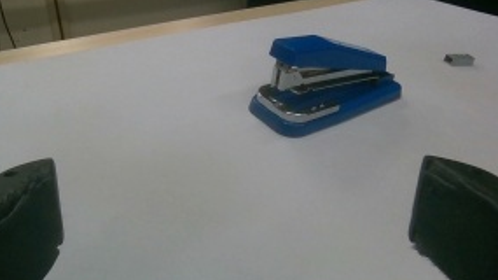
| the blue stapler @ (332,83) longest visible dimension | 11 cm |
